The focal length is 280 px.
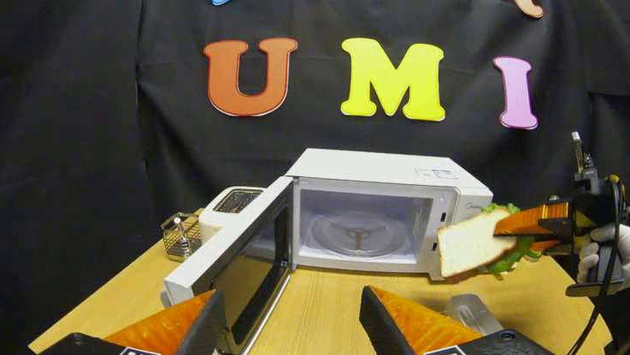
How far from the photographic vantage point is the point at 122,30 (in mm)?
598

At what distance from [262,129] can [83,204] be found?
0.642 meters

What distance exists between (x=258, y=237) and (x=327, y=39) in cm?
74.5

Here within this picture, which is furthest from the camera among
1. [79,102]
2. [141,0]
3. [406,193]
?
[141,0]

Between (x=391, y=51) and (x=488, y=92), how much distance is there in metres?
0.373

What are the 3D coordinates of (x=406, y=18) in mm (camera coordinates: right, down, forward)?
(323, -611, 758)

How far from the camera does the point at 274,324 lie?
40.4 cm

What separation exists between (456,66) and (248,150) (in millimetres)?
775

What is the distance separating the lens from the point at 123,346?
6.2 cm

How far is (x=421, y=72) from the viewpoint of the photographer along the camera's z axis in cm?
80.4

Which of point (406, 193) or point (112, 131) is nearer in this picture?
point (406, 193)

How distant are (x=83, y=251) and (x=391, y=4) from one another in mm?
1383

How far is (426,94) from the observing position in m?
0.817

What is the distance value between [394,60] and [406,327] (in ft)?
2.934

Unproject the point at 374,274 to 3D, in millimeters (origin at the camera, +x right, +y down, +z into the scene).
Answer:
(134, 239, 560)

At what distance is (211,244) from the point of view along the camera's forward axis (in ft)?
0.874

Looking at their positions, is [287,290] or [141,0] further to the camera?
[141,0]

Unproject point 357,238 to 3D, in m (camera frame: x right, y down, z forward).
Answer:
(0.101, 0.162, 0.624)

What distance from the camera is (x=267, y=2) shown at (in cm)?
74.7

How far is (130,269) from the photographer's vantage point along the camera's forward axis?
49.4 cm

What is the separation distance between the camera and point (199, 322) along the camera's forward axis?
9.9 cm

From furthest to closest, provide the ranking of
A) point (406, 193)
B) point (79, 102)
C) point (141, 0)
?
point (141, 0) > point (79, 102) > point (406, 193)

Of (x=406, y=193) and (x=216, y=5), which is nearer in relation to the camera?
(x=406, y=193)
